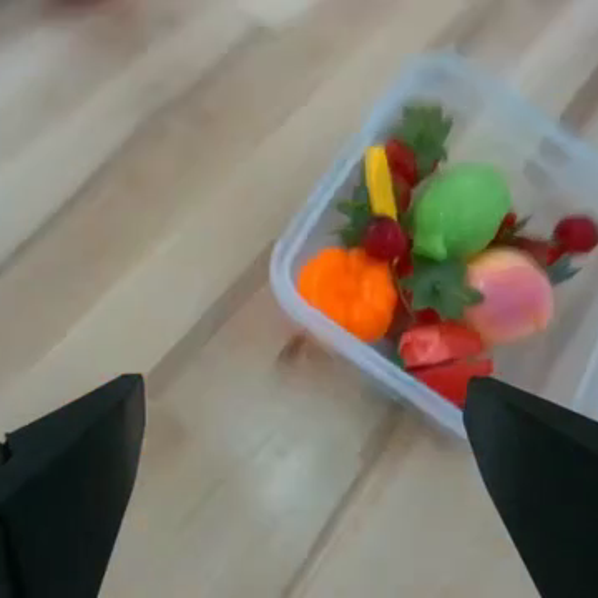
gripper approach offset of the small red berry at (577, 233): 193 mm.
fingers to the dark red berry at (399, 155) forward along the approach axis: 200 mm.
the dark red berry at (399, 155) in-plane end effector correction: Right by 64 mm, then up by 32 mm.
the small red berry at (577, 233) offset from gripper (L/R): Right by 164 mm.
